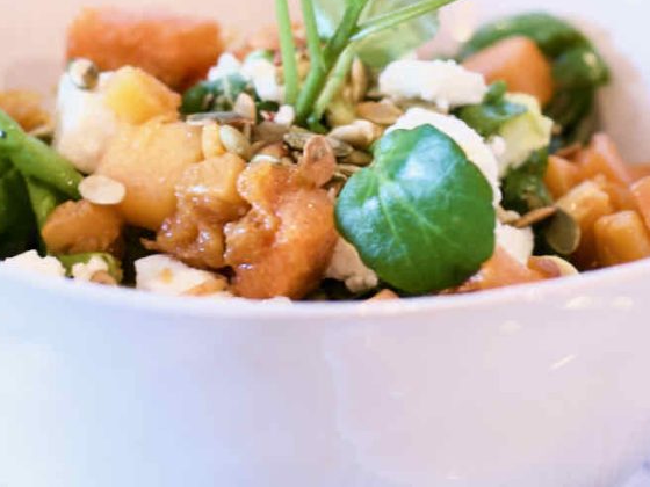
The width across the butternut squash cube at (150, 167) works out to 1.9 centimetres.
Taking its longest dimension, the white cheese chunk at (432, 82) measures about 1.9 centimetres.
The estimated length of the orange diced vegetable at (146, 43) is 3.0 centimetres.
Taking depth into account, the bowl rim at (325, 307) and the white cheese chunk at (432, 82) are 9.6 centimetres apart.
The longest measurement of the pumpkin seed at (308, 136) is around 1.2 centimetres.
